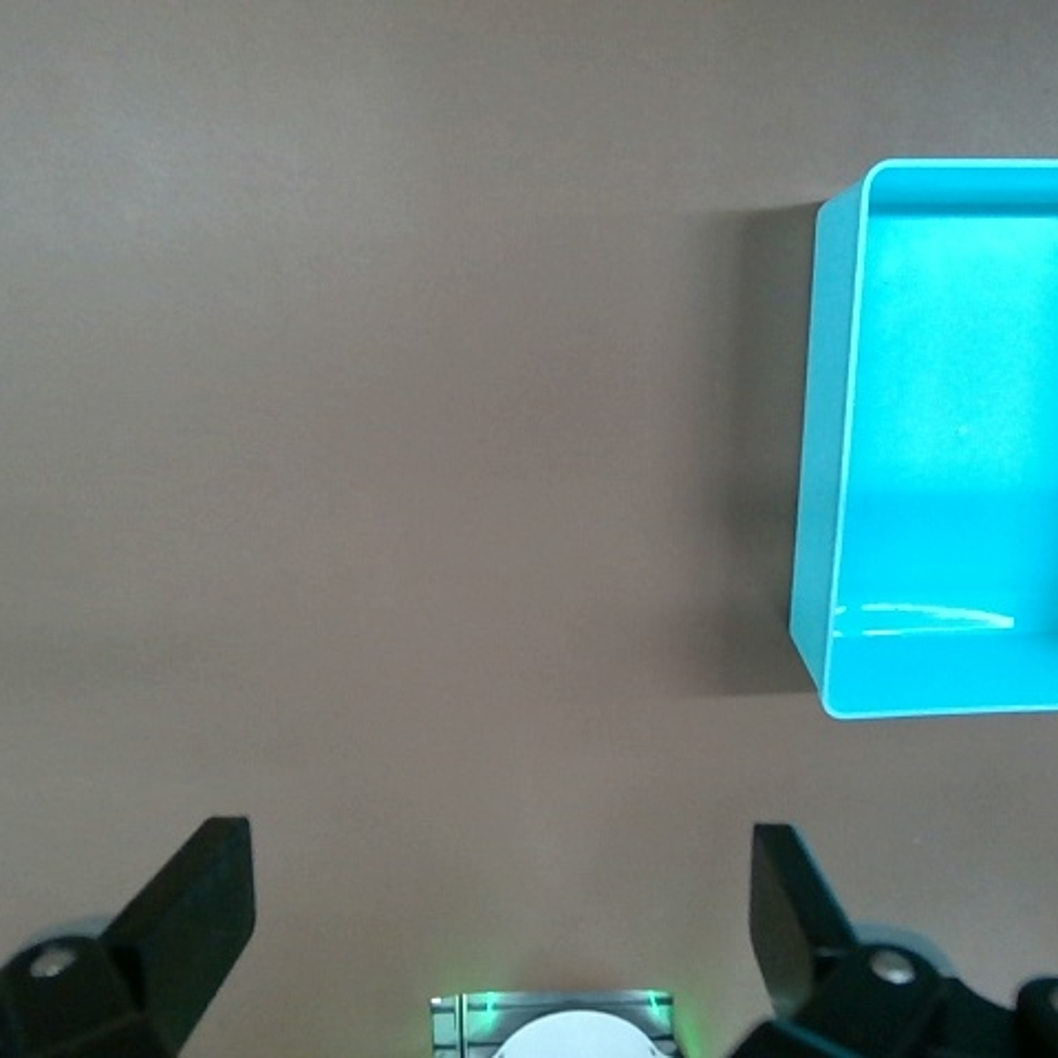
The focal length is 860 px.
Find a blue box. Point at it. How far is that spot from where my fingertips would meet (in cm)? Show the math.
Where the fingertips would meet: pixel (509, 842), depth ≈ 16.4 cm
Blue box: pixel (1017, 435), depth ≈ 56.1 cm
Ahead = object depth - fingertip depth = 56.1 - 16.4 = 39.7 cm
Right of the fingertips ≈ 30.9 cm
Down from the fingertips ≈ -12.4 cm
Distance = √(ahead² + right² + down²) = √(39.7² + 30.9² + (-12.4)²) = 51.8 cm
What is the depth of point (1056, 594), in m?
0.586
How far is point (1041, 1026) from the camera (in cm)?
9.3
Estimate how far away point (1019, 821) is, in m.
0.630
